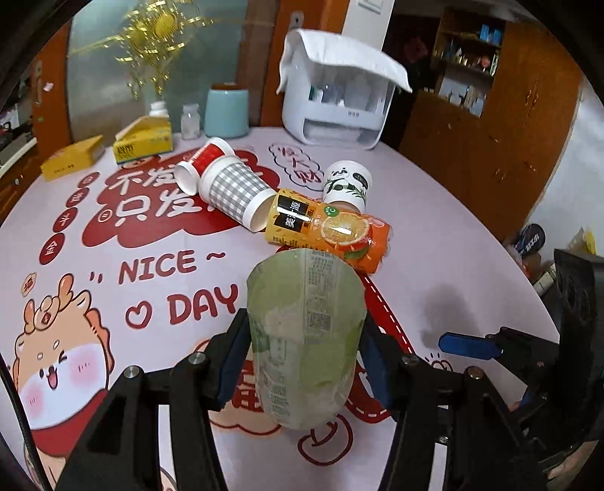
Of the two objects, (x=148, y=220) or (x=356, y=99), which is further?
(x=356, y=99)

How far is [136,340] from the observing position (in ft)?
0.518

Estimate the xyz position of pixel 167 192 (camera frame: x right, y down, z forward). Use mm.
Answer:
(-207, -100, 310)

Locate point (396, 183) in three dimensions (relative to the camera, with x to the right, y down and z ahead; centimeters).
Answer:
(21.9, -16.6, 47.9)

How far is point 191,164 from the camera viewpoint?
276 millimetres

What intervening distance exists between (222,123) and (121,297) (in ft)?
1.472

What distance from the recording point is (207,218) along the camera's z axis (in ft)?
0.928

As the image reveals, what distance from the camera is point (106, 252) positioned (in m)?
0.211

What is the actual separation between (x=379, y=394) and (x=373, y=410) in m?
0.119

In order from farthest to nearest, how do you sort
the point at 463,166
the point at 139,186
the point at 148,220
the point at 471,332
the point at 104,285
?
the point at 463,166, the point at 139,186, the point at 148,220, the point at 471,332, the point at 104,285

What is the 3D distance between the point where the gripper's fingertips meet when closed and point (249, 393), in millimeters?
85

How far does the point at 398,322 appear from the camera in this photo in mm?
224

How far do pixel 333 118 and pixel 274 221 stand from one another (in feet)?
1.281

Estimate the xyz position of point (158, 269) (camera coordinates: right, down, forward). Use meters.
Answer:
(-0.152, 0.014, 0.215)

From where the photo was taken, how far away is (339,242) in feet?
0.741

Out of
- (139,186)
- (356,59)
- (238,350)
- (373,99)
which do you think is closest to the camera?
(238,350)

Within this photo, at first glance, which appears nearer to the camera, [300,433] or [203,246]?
[300,433]

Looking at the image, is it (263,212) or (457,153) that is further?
(457,153)

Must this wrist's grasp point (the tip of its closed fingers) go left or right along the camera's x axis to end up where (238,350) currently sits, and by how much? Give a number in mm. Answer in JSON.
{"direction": "left", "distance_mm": 26}

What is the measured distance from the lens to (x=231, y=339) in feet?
0.295

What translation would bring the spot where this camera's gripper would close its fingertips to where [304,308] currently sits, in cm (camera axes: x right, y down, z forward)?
(0.2, -1.4, -3.8)

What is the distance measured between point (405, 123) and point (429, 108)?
334mm

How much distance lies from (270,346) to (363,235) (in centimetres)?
16.3

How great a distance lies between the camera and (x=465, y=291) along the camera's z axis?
27.6cm

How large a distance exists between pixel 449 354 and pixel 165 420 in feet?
0.917

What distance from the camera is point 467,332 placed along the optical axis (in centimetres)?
22.6

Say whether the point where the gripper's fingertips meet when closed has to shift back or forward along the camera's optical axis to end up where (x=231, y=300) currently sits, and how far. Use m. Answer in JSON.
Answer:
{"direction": "forward", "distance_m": 0.079}
